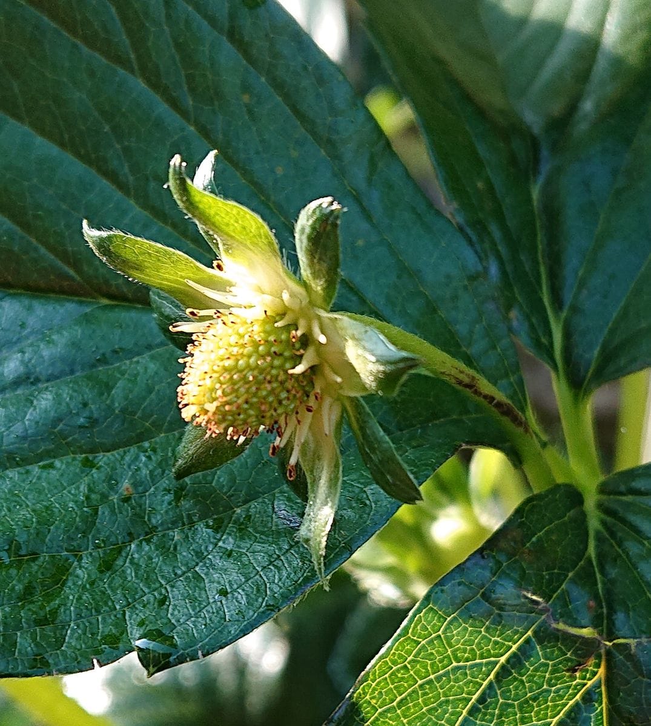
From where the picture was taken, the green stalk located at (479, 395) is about 9 centimeters away.
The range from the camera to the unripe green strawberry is 8 centimeters.
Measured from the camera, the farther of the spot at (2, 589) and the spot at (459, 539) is the spot at (459, 539).
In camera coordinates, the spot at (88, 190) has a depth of 9 centimeters.
